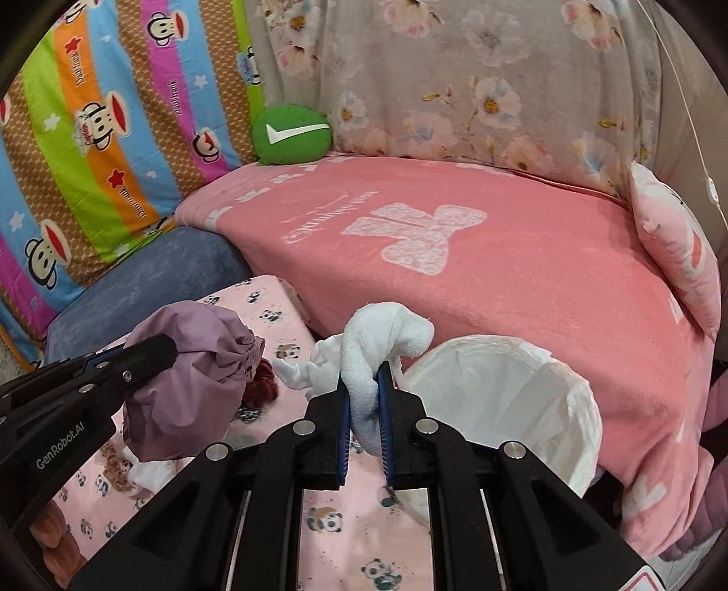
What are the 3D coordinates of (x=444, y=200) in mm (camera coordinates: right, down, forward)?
(182, -245, 603)

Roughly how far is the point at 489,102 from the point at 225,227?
2.794 feet

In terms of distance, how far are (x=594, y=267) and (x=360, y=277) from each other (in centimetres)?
41.7

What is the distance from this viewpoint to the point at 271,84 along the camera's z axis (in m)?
0.905

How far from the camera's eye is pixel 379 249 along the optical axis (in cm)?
45.5

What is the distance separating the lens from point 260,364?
12.66 inches

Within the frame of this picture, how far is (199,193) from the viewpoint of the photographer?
34.30 inches

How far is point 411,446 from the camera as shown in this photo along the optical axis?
75 millimetres

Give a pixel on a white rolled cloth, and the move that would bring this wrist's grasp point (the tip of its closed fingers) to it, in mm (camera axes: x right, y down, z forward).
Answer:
(387, 337), offset (7, -25, -22)

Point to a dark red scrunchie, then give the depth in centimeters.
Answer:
(262, 387), 29.6 centimeters

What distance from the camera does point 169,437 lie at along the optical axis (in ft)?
0.342

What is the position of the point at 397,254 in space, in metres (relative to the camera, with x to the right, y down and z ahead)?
(0.051, -0.081, 0.441)

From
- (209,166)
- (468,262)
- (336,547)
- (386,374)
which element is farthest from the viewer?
(209,166)

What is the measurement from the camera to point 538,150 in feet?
2.100

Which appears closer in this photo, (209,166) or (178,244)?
(178,244)

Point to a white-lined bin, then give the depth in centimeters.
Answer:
(510, 391), 35.1 centimeters

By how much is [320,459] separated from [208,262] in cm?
76.1

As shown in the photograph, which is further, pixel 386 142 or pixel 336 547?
pixel 386 142

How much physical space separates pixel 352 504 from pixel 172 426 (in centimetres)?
19.0

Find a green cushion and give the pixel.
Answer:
[291,134]

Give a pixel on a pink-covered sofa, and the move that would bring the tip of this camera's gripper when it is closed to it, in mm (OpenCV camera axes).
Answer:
[501,273], offset (204, -86, 262)

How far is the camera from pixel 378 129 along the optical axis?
935 millimetres
